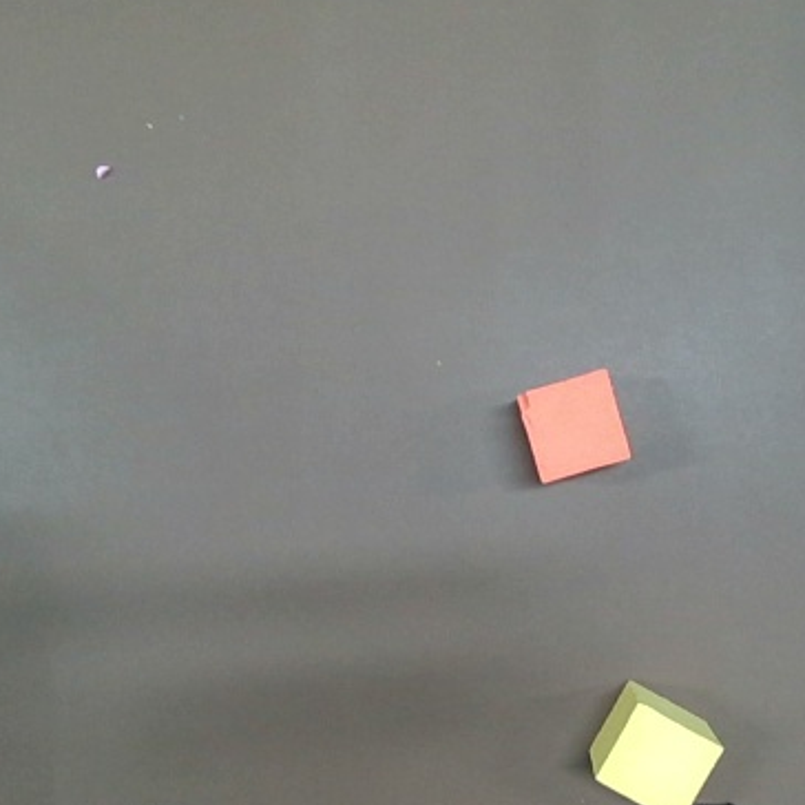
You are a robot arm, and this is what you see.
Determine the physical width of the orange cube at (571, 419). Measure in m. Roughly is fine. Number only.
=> 0.06
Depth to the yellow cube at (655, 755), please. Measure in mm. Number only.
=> 553
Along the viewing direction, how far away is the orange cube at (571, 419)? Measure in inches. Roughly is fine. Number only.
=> 21
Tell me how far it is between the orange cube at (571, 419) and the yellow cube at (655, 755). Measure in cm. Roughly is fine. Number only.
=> 22
